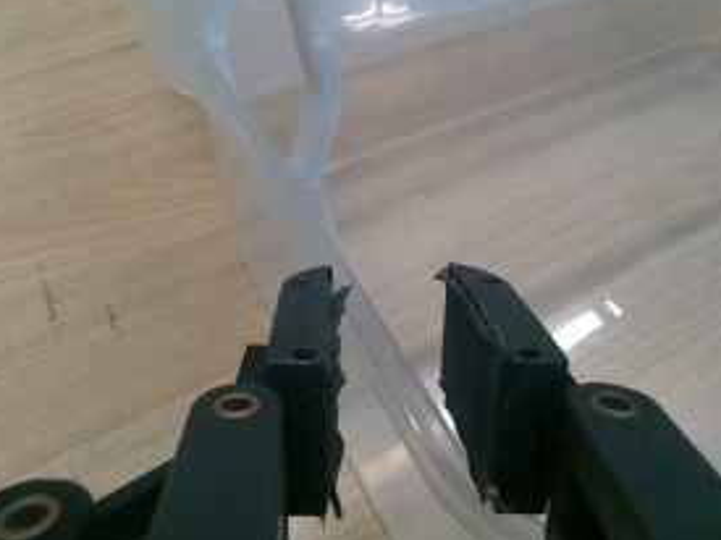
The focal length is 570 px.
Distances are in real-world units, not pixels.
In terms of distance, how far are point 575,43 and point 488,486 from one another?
0.32m

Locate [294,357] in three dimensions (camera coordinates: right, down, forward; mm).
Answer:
(-9, 12, 77)

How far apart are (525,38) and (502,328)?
299mm

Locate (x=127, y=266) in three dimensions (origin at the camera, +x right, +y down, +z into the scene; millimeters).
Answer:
(-95, -2, 227)

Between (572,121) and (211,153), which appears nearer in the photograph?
(211,153)

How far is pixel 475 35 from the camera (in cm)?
33.4

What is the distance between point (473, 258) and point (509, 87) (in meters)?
0.12

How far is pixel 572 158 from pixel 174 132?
0.630ft

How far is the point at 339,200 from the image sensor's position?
0.25 meters

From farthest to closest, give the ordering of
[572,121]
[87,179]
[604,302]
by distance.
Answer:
[572,121], [87,179], [604,302]

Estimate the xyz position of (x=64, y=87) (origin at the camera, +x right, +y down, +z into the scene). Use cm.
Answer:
(-15.3, -9.4, 28.6)

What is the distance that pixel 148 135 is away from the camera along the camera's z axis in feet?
0.89

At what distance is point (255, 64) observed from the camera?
0.30 meters

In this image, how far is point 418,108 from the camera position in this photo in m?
0.29

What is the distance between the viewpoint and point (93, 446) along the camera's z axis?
0.608 ft

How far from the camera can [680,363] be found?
21.8cm

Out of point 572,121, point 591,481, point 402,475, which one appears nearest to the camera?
point 591,481

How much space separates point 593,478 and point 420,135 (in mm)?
236

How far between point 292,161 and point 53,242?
15.6 cm

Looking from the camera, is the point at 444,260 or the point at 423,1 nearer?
the point at 444,260

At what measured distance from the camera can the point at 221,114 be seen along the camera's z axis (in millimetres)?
143

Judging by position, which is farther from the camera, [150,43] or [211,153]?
[150,43]

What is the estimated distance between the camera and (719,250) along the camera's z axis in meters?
0.25
